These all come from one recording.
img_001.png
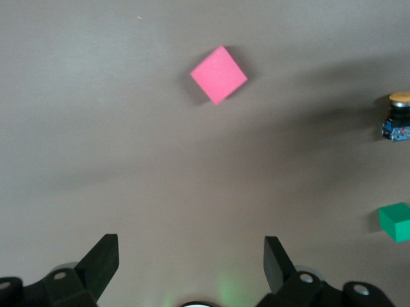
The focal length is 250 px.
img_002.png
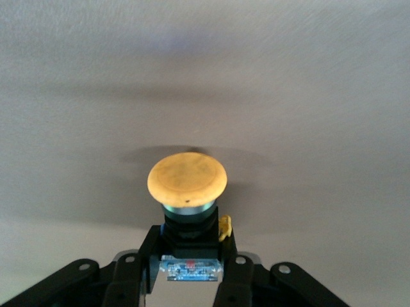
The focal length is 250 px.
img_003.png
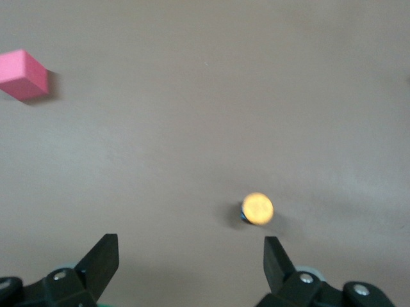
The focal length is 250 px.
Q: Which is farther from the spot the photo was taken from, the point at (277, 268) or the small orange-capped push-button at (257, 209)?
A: The small orange-capped push-button at (257, 209)
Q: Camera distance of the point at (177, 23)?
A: About 50.5 centimetres
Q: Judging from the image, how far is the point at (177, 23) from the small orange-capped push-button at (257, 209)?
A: About 41.3 centimetres
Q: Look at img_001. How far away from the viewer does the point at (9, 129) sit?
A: About 44.5 centimetres
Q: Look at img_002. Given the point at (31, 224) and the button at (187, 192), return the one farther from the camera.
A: The point at (31, 224)
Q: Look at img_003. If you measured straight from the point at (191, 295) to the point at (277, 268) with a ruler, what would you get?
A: About 28.7 centimetres
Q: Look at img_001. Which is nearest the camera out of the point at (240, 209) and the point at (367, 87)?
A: The point at (367, 87)
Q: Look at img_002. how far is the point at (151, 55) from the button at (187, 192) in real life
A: About 6.7 centimetres
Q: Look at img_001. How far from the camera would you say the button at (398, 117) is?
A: About 41.0 centimetres
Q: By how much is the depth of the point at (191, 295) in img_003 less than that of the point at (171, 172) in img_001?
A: 11.9 centimetres
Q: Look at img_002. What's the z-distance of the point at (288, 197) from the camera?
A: About 15.7 centimetres
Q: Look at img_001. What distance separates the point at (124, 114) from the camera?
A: About 43.4 centimetres
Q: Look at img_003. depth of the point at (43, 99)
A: About 48.0 centimetres
